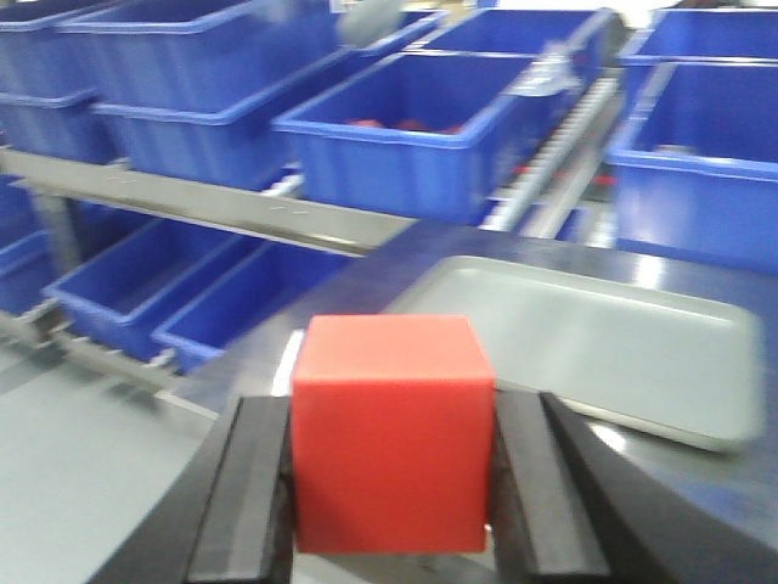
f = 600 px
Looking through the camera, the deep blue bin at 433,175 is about 91.9 cm away.
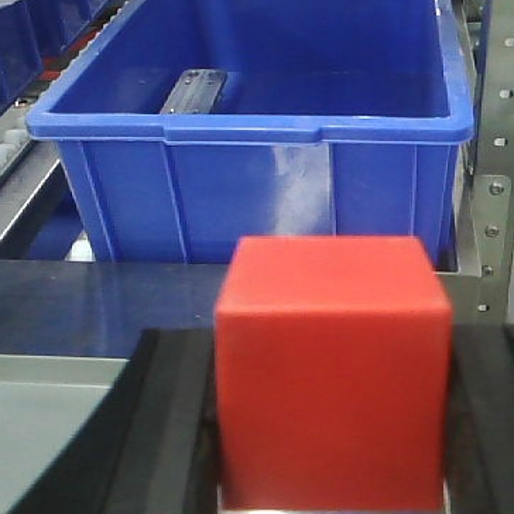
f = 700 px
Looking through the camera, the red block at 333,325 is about 9.2 cm away.
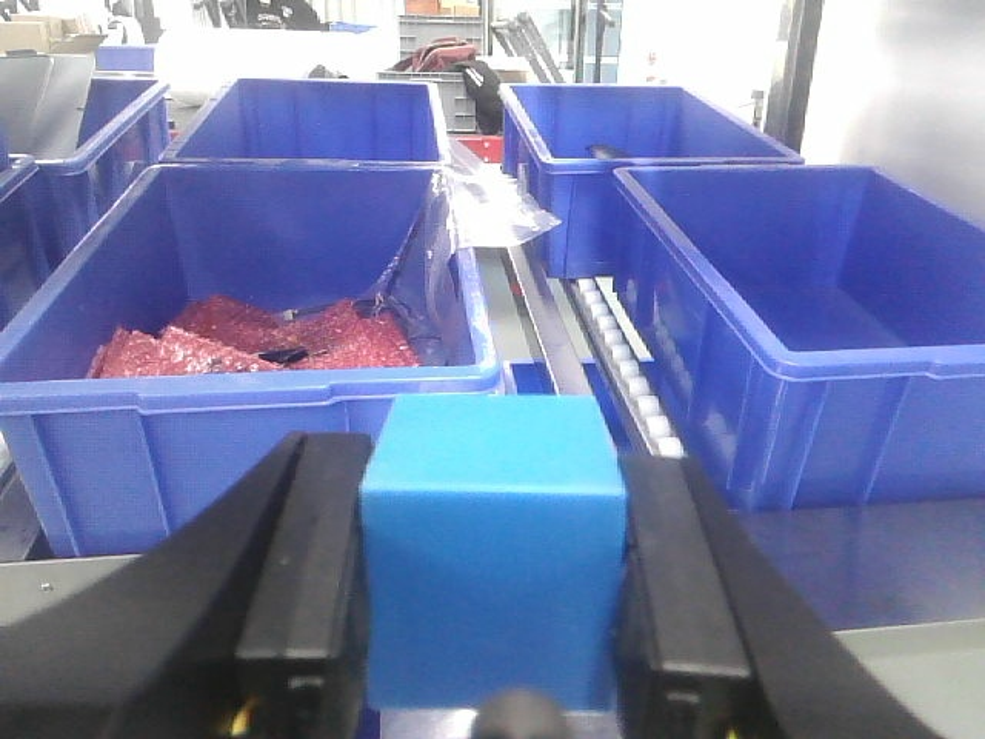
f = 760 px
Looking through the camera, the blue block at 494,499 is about 9.4 cm away.
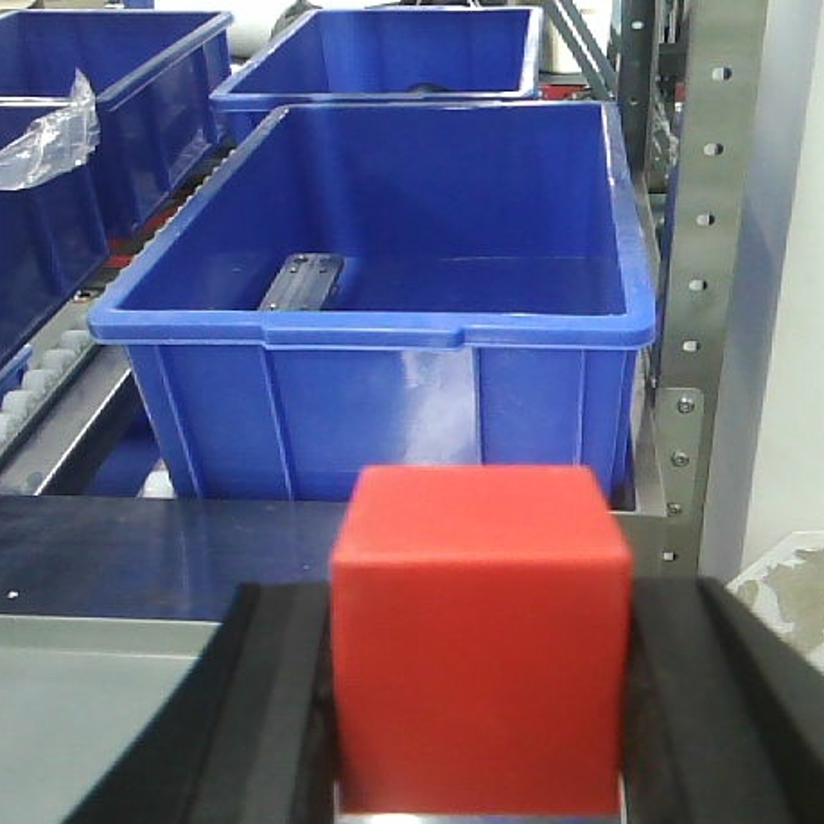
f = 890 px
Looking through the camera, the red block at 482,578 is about 9.3 cm away.
